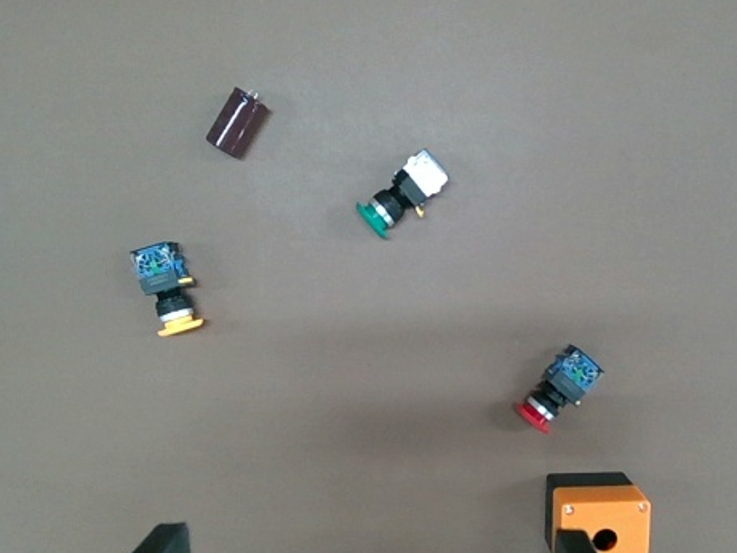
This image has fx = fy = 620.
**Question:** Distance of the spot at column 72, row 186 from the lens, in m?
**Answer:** It's roughly 0.571 metres from the lens.

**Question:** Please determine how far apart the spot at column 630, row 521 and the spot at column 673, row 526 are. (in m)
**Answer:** Somewhere around 0.094 metres.

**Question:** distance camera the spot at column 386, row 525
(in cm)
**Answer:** 58.2 centimetres or so.

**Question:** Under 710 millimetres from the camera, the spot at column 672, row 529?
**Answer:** Yes.

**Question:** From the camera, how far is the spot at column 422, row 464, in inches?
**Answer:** Approximately 22.6 inches.

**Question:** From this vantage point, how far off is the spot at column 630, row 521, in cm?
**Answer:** It's roughly 50.7 centimetres from the lens.

